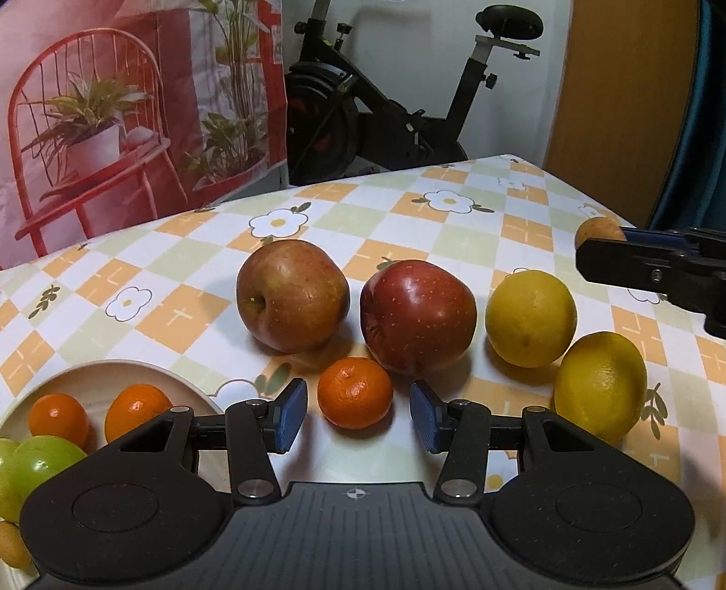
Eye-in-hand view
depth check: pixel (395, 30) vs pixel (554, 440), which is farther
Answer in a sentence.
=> As for pixel (395, 30) and pixel (554, 440), the farther away is pixel (395, 30).
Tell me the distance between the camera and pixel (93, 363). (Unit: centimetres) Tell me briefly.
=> The depth at pixel (93, 363) is 15.0 cm.
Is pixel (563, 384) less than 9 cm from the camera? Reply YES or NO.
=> NO
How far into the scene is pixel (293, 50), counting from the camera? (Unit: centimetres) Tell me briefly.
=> In camera coordinates, pixel (293, 50) has a depth of 103.5 cm.
